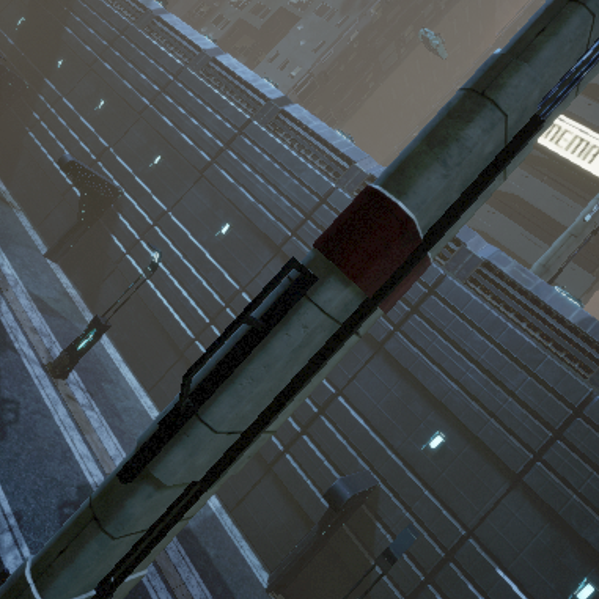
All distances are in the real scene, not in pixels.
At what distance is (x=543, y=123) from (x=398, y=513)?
14216 mm

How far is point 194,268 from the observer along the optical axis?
75.0ft

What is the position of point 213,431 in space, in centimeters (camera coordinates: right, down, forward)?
(-107, 159, 655)

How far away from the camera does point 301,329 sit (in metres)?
6.40

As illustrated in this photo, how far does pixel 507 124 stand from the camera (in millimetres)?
6313

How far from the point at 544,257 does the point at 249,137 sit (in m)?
14.1

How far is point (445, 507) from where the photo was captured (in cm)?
1743

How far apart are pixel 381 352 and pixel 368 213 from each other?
1327 cm

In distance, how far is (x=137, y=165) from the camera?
25582 mm

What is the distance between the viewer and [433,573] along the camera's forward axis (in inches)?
677

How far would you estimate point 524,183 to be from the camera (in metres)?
29.7

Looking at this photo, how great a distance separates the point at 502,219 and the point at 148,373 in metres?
21.6

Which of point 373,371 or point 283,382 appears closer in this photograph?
point 283,382

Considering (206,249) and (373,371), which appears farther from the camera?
(206,249)

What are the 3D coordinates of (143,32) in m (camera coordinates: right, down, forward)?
(-9.29, -15.99, 28.31)

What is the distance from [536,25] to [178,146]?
830 inches

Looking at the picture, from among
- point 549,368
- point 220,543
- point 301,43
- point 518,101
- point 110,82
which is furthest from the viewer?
point 301,43

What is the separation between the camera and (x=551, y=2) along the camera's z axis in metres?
6.17

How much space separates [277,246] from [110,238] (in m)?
9.02

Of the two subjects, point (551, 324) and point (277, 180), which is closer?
point (551, 324)

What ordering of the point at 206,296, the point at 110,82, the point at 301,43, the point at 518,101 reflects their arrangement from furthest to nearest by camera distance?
1. the point at 301,43
2. the point at 110,82
3. the point at 206,296
4. the point at 518,101

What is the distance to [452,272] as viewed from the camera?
18.9 meters

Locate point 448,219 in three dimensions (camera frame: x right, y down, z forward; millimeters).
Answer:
(2111, -1158, 6969)
